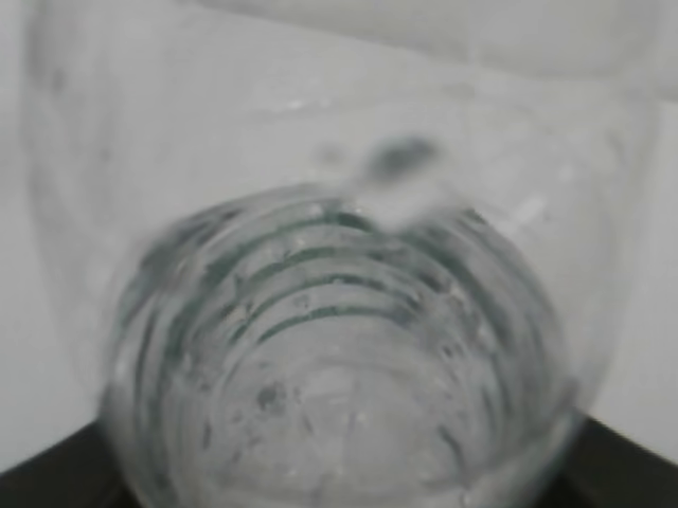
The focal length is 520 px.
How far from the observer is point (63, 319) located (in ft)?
0.684

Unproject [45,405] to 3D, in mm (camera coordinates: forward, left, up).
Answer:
(179, 101, -58)

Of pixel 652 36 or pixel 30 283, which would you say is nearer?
pixel 30 283

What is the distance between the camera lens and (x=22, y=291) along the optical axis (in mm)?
216

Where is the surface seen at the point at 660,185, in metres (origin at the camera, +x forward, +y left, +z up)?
(0.298, -0.181, 0.028)

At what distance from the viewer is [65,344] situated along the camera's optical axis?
0.198 metres

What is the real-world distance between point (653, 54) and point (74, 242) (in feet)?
1.265

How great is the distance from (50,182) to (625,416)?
280 mm

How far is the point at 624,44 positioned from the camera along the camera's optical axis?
1.193 feet

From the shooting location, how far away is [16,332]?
0.657ft

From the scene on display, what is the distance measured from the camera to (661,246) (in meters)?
0.258

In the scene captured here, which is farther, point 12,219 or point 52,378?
point 12,219

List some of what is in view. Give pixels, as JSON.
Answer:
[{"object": "bottle", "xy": [340, 349]}]

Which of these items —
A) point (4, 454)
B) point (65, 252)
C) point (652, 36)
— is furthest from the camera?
point (652, 36)

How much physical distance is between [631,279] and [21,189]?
298mm

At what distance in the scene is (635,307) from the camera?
0.746 feet

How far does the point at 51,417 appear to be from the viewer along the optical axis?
0.576 ft

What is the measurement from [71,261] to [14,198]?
5.6 centimetres
